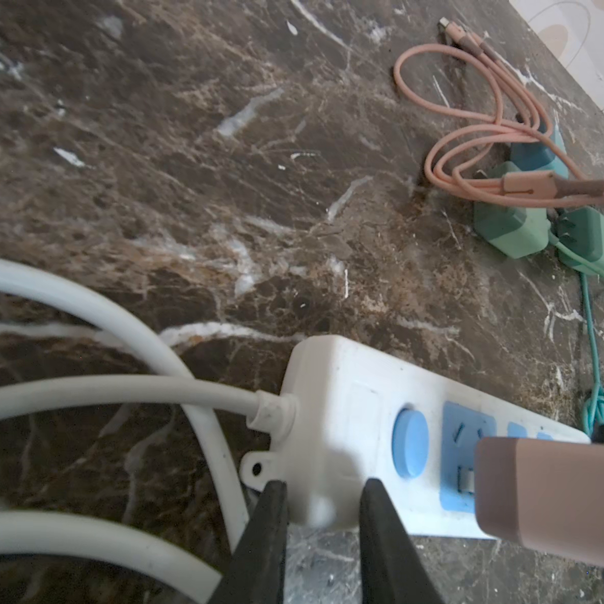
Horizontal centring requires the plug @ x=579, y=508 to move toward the left.
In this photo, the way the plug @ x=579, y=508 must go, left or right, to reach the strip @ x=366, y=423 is left.
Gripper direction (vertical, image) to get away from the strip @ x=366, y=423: down.
